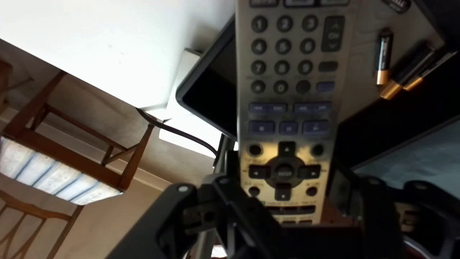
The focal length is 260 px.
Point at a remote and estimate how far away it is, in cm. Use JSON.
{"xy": [294, 32], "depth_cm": 10.9}
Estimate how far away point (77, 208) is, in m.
1.55
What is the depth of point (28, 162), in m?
1.08
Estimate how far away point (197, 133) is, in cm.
33.2
